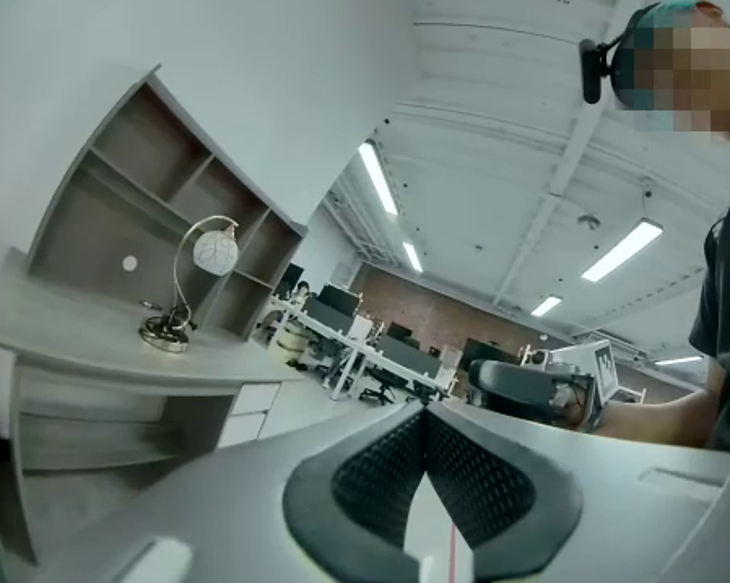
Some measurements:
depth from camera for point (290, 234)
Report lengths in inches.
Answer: Around 48.1 in.
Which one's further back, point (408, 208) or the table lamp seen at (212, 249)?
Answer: Point (408, 208).
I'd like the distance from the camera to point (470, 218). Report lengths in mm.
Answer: Looks like 3060 mm.
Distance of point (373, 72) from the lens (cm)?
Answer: 117.8 cm from the camera.
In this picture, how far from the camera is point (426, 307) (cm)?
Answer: About 504.4 cm from the camera.
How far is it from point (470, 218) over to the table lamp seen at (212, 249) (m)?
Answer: Somewhere around 3.149 m.
